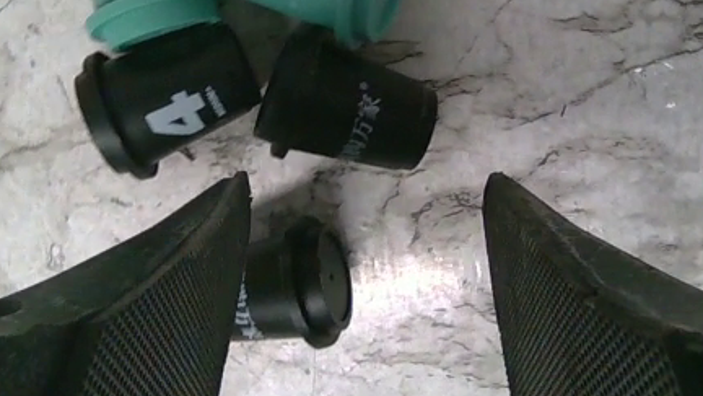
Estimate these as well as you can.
1. How much more forward travel do the fingers need to be level with the black coffee capsule located at (153, 98), in cm? Format: JSON
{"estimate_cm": 2.6}
